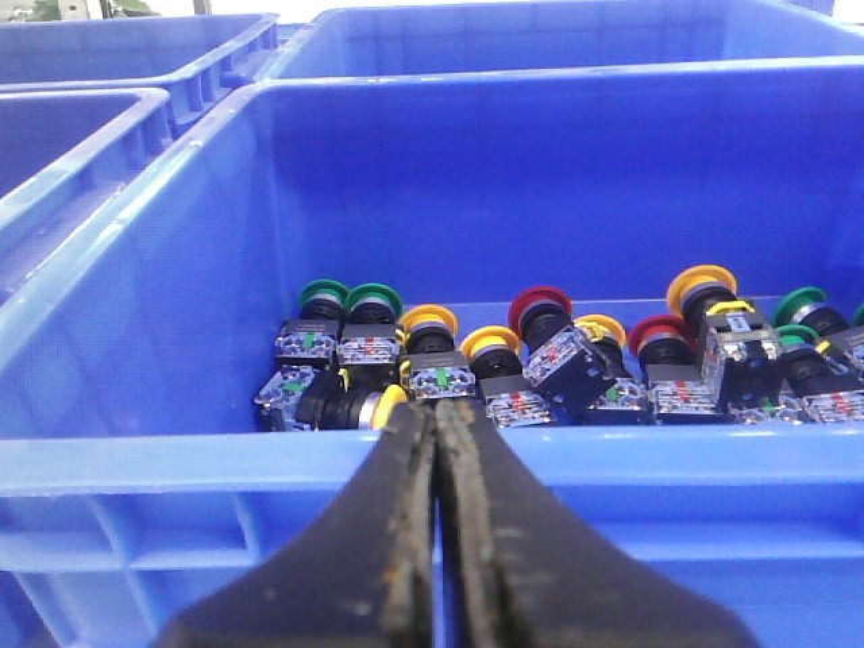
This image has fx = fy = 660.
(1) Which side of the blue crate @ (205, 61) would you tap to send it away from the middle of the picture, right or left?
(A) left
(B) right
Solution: B
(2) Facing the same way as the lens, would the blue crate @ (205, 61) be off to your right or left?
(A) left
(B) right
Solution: A
